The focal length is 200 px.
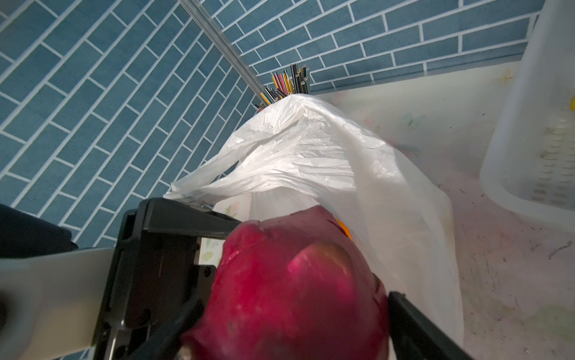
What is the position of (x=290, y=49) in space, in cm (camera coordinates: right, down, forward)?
(-0.6, -38.0, 59.3)

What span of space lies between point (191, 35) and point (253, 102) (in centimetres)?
27.2

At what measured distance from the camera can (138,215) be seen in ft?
0.377

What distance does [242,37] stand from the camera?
0.633 metres

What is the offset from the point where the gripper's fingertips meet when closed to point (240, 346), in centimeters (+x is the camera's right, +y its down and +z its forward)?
(-1.5, -0.5, -3.2)

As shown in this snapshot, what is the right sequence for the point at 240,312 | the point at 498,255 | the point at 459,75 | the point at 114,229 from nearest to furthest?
the point at 240,312 → the point at 498,255 → the point at 459,75 → the point at 114,229

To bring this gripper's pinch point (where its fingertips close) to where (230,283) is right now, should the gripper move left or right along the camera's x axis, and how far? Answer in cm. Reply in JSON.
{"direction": "left", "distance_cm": 2.0}

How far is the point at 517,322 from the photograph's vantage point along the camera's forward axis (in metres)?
0.223

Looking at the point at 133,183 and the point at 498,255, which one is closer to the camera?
the point at 498,255

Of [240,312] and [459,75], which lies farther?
[459,75]

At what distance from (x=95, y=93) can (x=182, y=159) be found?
0.243 meters

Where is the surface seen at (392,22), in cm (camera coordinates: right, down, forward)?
(20.6, -32.1, 41.7)

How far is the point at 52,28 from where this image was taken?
1.429 ft

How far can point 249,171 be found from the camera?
15.4 centimetres

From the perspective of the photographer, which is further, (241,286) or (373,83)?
(373,83)

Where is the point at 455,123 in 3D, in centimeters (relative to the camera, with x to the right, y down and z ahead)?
(29.1, -10.9, 36.1)

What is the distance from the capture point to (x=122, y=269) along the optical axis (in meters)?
0.107

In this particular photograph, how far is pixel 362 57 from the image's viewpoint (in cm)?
51.1

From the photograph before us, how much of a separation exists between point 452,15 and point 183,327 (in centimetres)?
55.7

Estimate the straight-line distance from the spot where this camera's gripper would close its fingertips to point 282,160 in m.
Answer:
0.087

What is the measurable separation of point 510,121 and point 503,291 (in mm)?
184

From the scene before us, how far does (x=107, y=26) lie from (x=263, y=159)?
0.647 meters

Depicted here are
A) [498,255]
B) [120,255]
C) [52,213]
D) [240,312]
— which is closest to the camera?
[240,312]

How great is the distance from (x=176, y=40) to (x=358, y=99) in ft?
1.805

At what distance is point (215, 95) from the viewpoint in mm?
699

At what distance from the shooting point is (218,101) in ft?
2.332

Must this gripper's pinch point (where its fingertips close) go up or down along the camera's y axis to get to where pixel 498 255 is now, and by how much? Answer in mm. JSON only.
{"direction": "down", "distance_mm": 28}
